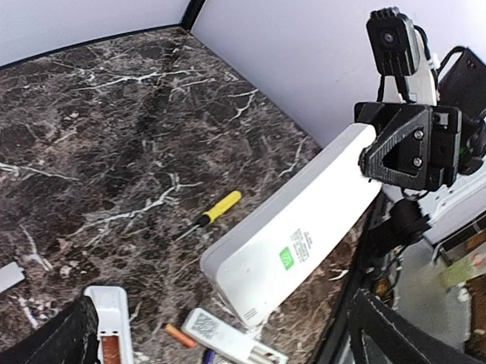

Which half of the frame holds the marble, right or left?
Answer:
left
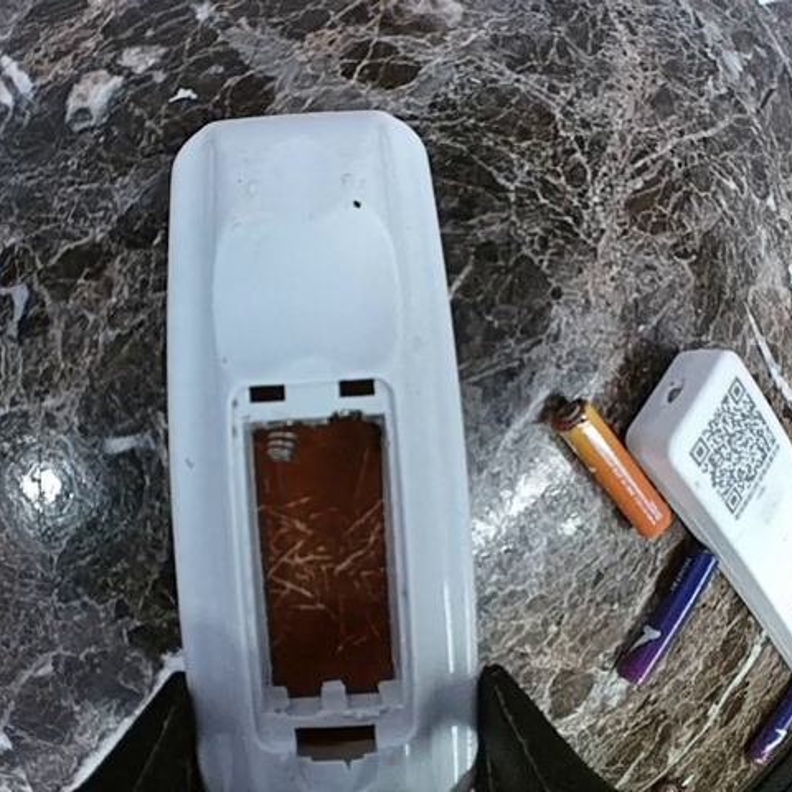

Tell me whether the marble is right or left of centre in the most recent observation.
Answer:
right
